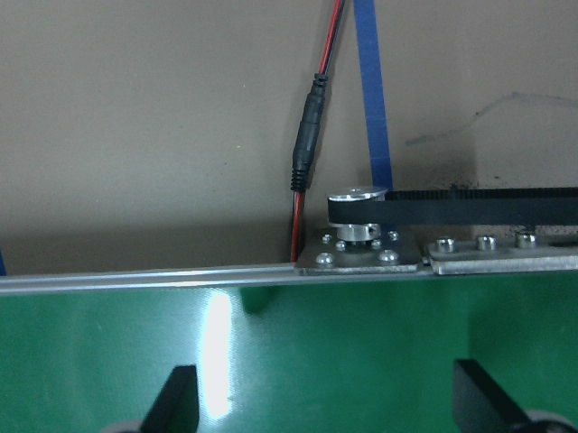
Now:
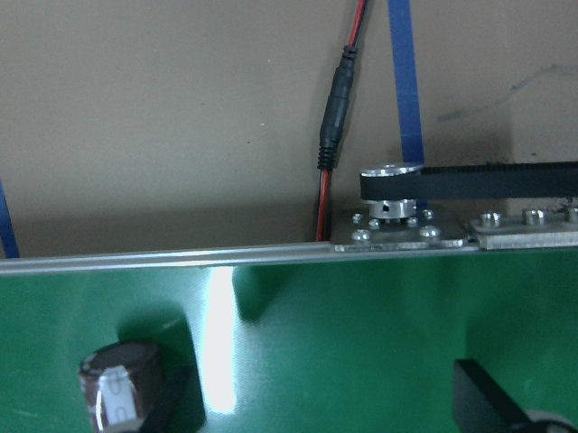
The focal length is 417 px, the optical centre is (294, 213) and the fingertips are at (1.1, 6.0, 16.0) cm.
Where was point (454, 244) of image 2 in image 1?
[409, 269]
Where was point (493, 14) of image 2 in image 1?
[456, 45]
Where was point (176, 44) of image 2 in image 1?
[156, 69]
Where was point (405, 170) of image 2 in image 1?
[369, 195]
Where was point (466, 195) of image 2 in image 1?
[427, 219]
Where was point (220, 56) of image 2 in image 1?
[198, 81]
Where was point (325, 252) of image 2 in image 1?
[291, 274]
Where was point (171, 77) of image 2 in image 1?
[151, 100]
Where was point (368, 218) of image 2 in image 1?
[335, 240]
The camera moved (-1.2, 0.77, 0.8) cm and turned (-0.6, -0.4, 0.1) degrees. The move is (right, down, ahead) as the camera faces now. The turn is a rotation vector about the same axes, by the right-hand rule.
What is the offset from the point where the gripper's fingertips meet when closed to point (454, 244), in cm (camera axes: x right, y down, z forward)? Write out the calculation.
Same point in image 1: (409, 269)
Lens distortion: small
Corrected for the turn = (409, 269) rotated by (0.6, 0.4, -0.1) degrees = (412, 264)
Shift in x = 412 - 454 = -42 px
Pixels from centre = 412 - 294 = 118 px
Depth = (focal length * move right - pixels from centre * move ahead) / shift = (417 * (-1.2) - 118 * 0.8) / (-42) = (-500.4 - 94.4) / (-42) = -594.8 / (-42) = 14.2 cm
Right of the camera = (x - centre x) * depth / focal length = (454 - 294) * 14.2 / 417 = 5.4 cm
Down from the camera = (y - centre y) * depth / focal length = (244 - 213) * 14.2 / 417 = 1.1 cm
From the fingertips = (right, down, depth) - fingertips = (5.4, 1.1, 14.2) - (1.1, 6.0, 16.0) = (4.3, -4.9, -1.8) cm
Between the fingers? no
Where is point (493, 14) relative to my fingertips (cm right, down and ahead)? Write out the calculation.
Same point in image 1: (456, 45)
Lens distortion: small
Corrected for the turn = (456, 45) rotated by (0.6, 0.4, -0.1) degrees = (460, 39)
Shift in x = 460 - 493 = -33 px
Pixels from centre = 460 - 294 = 166 px
Depth = (focal length * move right - pixels from centre * move ahead) / shift = (417 * (-1.2) - 166 * 0.8) / (-33) = (-500.4 - 132.8) / (-33) = -633.2 / (-33) = 19.2 cm
Right of the camera = (x - centre x) * depth / focal length = (493 - 294) * 19.2 / 417 = 9.2 cm
Down from the camera = (y - centre y) * depth / focal length = (14 - 213) * 19.2 / 417 = -9.2 cm
From the fingertips = (right, down, depth) - fingertips = (9.2, -9.2, 19.2) - (1.1, 6.0, 16.0) = (8.1, -15.2, 3.2) cm
Between the fingers? no
